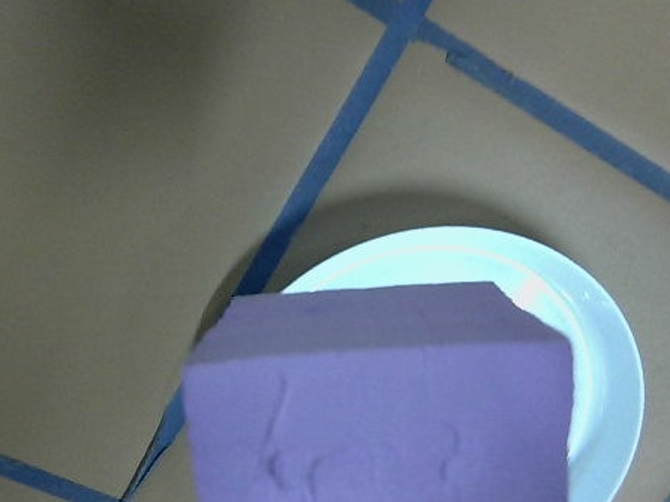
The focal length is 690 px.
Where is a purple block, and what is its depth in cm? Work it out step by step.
Pixel: (382, 457)
Opposite edges: (191, 448), (565, 448)
Size in the image = 565 - 191 = 374 px
Real size: about 5.8 cm
Distance = focal length * real size / size in the image = 690 * 5.8 / 374 = 10.7 cm
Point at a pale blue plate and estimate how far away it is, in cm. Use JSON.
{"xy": [601, 375], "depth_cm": 31.2}
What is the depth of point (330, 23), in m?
0.254
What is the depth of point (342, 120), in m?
0.267
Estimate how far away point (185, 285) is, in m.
0.277
